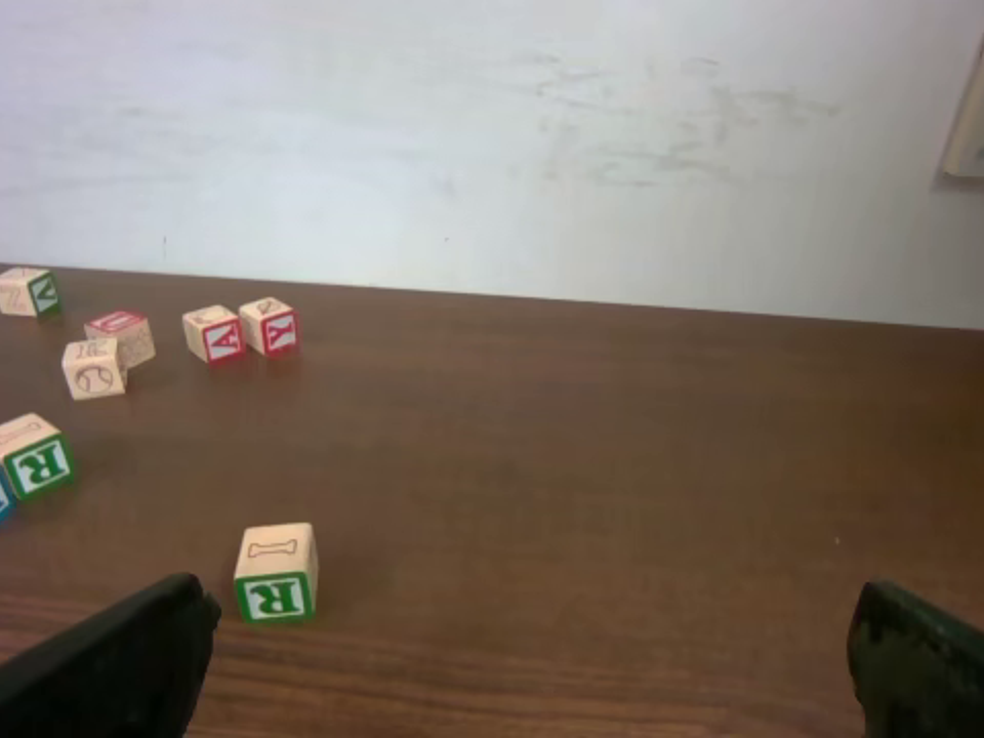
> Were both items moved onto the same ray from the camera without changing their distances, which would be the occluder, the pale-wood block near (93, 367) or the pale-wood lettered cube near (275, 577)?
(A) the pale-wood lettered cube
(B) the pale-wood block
A
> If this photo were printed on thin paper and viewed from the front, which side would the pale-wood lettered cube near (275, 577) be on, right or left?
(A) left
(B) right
A
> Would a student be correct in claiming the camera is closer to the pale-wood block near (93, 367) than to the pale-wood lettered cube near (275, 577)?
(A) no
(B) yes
A
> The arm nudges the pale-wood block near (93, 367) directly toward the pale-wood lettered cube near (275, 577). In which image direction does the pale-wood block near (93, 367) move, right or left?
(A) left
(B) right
B
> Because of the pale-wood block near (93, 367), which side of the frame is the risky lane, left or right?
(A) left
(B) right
A
